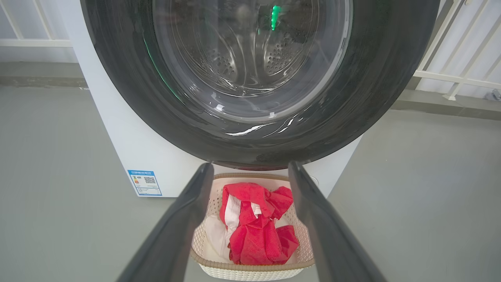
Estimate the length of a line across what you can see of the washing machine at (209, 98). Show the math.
Real size: about 56.5 cm
Edge pixels: (93, 98), (396, 98)
Size in the image = 396 - 93 = 303 px
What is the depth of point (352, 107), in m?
0.364
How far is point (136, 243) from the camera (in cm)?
44.9
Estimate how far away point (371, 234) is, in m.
0.566
